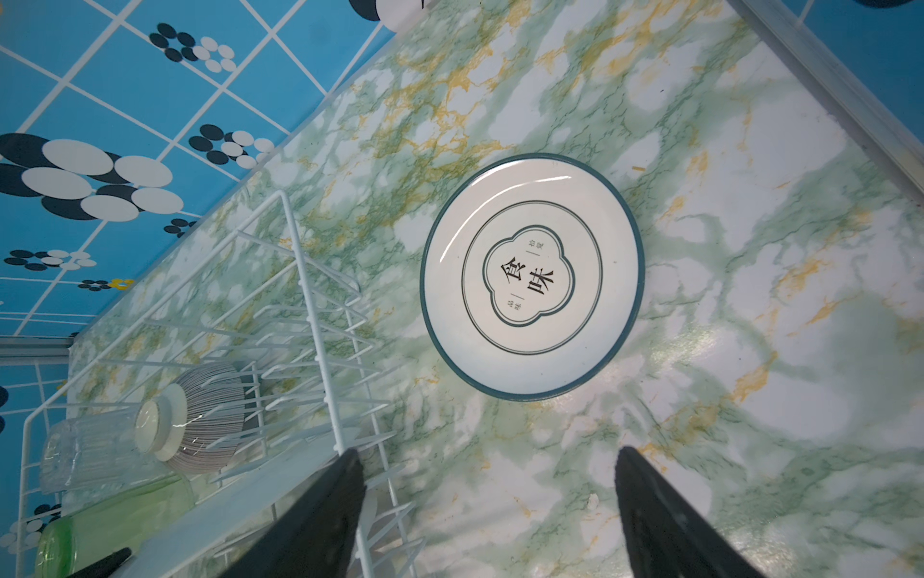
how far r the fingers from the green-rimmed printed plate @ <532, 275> 17.2 cm
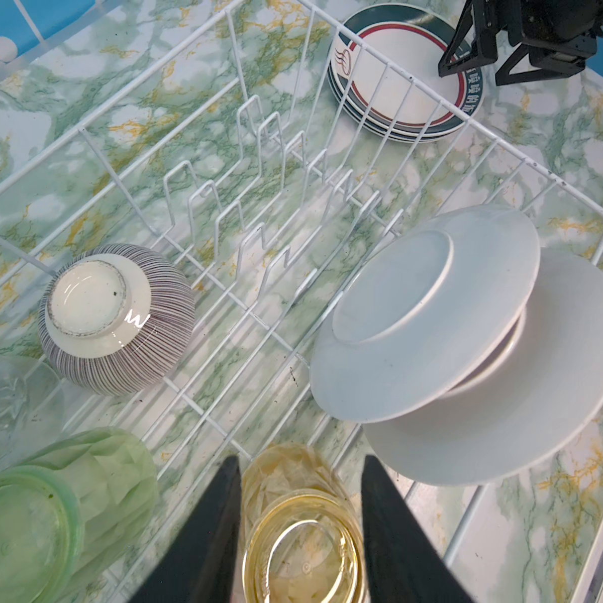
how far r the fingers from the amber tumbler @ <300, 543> 10.4 cm
